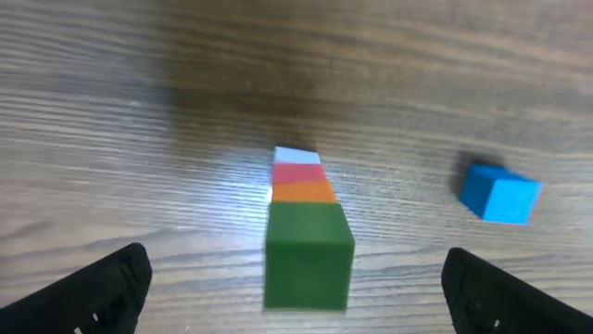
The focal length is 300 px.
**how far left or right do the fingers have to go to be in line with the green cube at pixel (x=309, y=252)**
right by 4 mm

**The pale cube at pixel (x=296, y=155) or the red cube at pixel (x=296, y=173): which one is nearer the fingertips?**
the red cube

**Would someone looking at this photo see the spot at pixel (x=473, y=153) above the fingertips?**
yes

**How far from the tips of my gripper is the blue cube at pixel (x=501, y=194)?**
135 mm

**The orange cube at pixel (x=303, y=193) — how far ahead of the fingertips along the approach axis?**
28 mm

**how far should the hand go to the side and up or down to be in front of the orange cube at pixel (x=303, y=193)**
right by 2 mm; up by 9 mm

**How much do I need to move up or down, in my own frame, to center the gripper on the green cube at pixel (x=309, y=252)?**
up by 14 mm

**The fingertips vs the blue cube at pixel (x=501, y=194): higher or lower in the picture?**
lower

